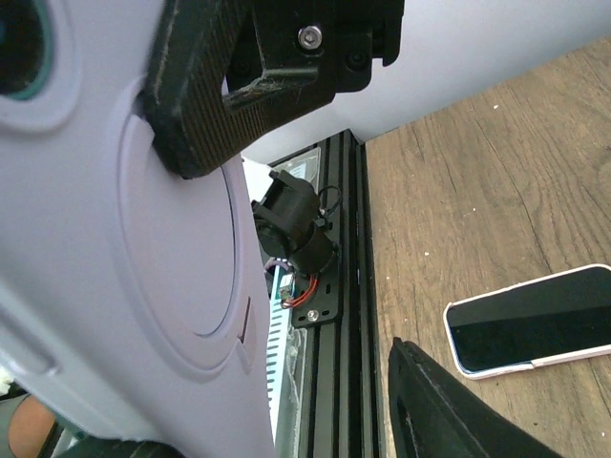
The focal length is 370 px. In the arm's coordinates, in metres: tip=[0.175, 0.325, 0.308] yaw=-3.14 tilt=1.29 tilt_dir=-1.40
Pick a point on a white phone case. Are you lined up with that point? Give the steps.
White phone case: pixel (533, 366)
Going straight down, the gripper lands at: (309, 363)
Error right in the picture ≈ 0.061 m
Error up in the picture ≈ 0.102 m
Picture right, in the arm's axes = (cos(yaw), sin(yaw)) = (cos(-3.14), sin(-3.14)) = (-1.000, -0.002)
Picture up, in the arm's axes = (-sin(yaw), cos(yaw)) = (0.002, -1.000)
Move = error right * picture right + error up * picture up = 0.061 * (-1.000, -0.002) + 0.102 * (0.002, -1.000) = (-0.061, -0.102) m
New position = tip + move = (0.175, 0.325) + (-0.061, -0.102) = (0.114, 0.223) m
Distance to move = sqrt((-0.061)^2 + (-0.102)^2) = 0.119 m
Lined up (within 0.02 m)? 0.119 >= 0.02, so no
